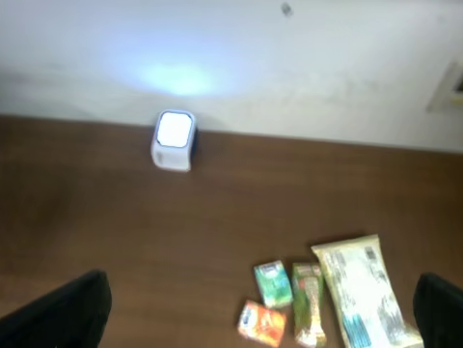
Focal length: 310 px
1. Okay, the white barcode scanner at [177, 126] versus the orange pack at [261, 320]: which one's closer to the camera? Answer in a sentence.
Looking at the white barcode scanner at [177, 126] and the orange pack at [261, 320], what sits nearer the lens is the orange pack.
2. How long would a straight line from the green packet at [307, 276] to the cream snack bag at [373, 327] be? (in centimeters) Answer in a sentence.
The segment joining the green packet at [307, 276] and the cream snack bag at [373, 327] has a length of 13.5 cm.
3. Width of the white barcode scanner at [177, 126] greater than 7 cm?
yes
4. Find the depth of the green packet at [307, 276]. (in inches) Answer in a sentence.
Relative to the camera, the green packet at [307, 276] sits at a depth of 22.3 in.
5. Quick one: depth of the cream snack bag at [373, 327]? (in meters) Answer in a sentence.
From the viewpoint of this photo, the cream snack bag at [373, 327] is 0.522 m away.
